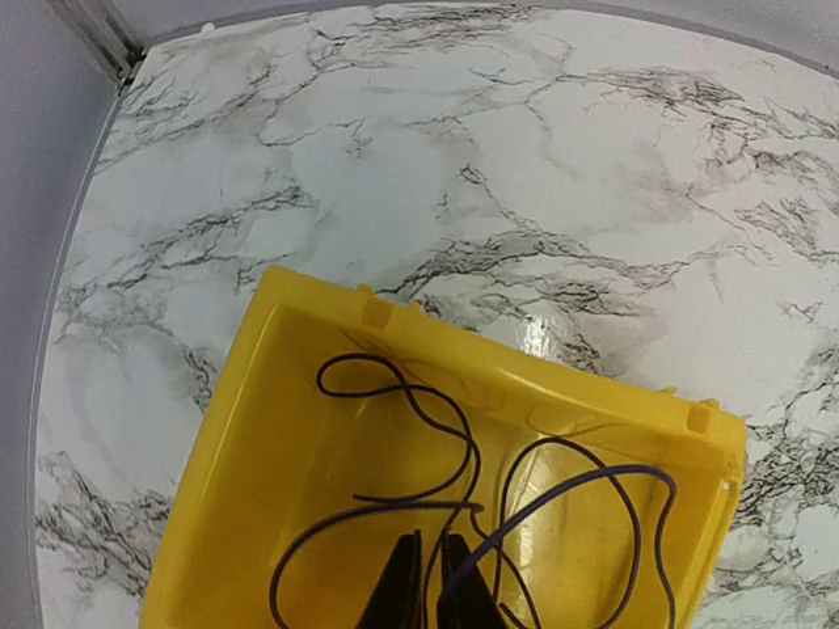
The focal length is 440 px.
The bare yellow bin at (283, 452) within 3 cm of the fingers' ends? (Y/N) N
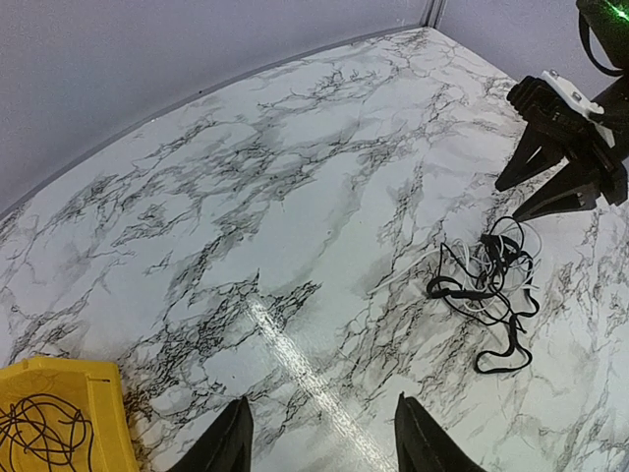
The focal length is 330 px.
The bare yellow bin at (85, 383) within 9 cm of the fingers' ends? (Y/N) N
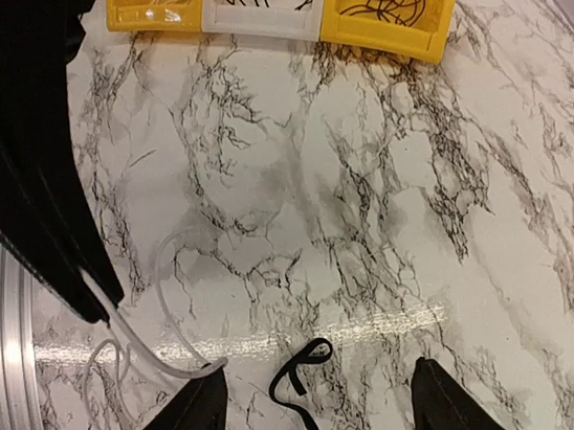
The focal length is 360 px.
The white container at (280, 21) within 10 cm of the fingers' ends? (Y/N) N
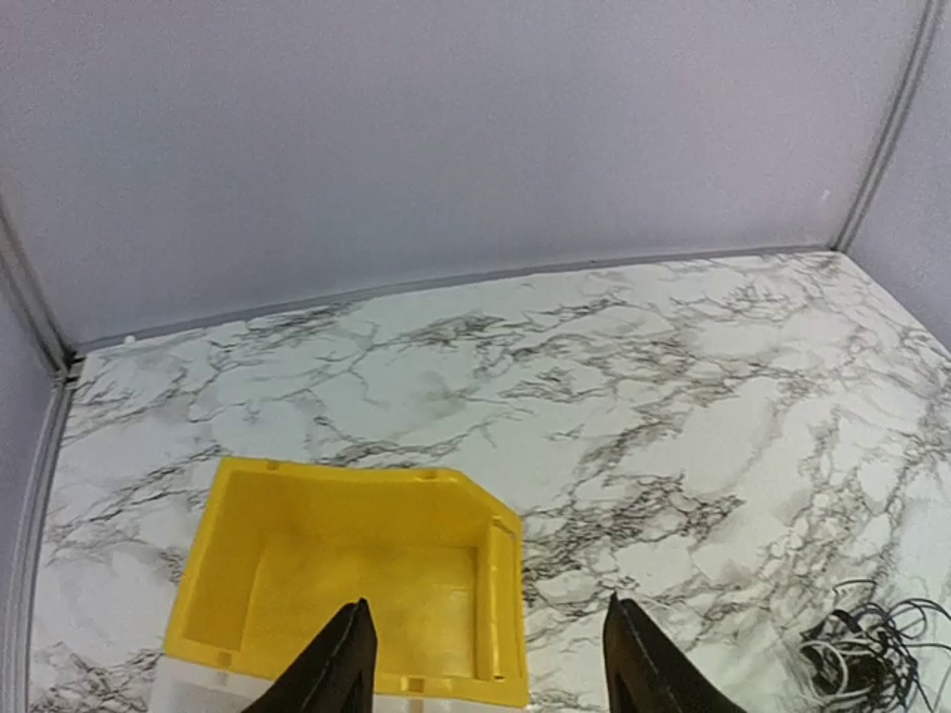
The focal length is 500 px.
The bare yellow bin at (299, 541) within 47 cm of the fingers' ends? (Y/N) Y
